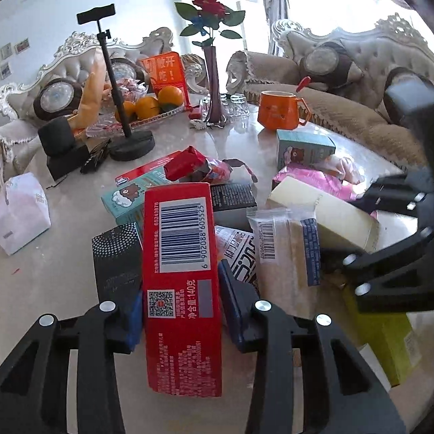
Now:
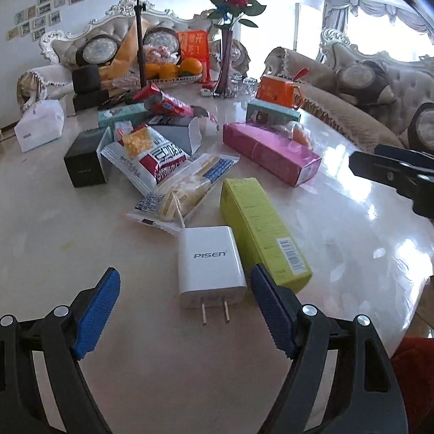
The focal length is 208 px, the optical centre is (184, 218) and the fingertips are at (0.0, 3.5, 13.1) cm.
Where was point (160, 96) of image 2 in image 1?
[206, 167]
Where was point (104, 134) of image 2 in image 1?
[137, 248]
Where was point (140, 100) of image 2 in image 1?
[176, 177]
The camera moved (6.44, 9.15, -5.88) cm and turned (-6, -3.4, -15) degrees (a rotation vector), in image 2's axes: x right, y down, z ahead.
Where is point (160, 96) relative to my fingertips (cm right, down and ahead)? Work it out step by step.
Same point in image 1: (206, 167)
Lens distortion: noticeable, but triangulation still works here
Corrected for the turn = (206, 167) rotated by (6, 3.4, 15) degrees = (235, 152)
Parallax in x = 235 - 160 = 75 px
Pixels from centre = 235 - 184 = 51 px
Depth = (focal length * move right - pixels from centre * move ahead) / parallax = (208 * 6.44 - 51 * (-5.88)) / 75 = (1339.52 - (-299.88)) / 75 = 1639.4 / 75 = 21.9 cm
Right of the camera ~ -2.9 cm
Down from the camera ~ -14.6 cm
From the fingertips = (right, down, depth) - fingertips = (-2.9, -14.6, 21.9) - (0.0, 3.5, 13.1) = (-2.9, -18.1, 8.8) cm
Would closing now pinch that exact spot? no
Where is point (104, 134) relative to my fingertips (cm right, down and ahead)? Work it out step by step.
Same point in image 1: (137, 248)
Lens distortion: too large to triangulate
Estimated depth ~ 21.0 cm
Right of the camera ~ -9.0 cm
Down from the camera ~ -9.5 cm
From the fingertips = (right, down, depth) - fingertips = (-9.0, -9.5, 21.0) - (0.0, 3.5, 13.1) = (-9.0, -13.0, 7.9) cm
Would closing now pinch that exact spot? no
